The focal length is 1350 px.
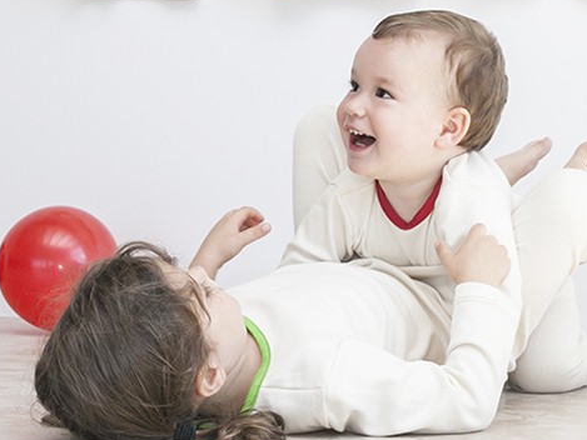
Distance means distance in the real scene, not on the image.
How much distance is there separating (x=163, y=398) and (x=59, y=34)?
170cm

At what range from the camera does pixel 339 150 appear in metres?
2.04

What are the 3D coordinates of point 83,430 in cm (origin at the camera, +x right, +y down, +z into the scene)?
(-23, 23, 148)

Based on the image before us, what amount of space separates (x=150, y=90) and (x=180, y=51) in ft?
0.36

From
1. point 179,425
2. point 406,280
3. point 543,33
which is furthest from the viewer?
point 543,33

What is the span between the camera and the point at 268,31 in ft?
9.33

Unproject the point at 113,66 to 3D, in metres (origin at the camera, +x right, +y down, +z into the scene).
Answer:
(-0.39, -0.33, 2.95)

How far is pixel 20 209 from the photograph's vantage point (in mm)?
3035

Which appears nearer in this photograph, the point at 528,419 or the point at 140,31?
the point at 528,419

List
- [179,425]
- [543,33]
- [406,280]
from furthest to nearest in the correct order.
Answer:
[543,33]
[406,280]
[179,425]

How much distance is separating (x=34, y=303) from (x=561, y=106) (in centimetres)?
111

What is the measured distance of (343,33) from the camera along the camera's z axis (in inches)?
110

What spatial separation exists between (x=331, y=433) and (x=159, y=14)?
59.9 inches

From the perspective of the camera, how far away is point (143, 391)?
1.41 meters

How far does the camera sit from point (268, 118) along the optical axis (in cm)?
286

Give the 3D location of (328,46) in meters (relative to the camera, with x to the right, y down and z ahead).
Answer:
(0.07, -0.36, 2.81)

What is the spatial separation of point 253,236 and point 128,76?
44.1 inches

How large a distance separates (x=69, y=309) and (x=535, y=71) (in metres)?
1.49

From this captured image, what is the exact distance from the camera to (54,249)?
103 inches

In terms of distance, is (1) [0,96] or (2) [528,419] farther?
(1) [0,96]

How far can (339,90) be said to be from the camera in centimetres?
281

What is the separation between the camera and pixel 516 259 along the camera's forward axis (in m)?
1.71
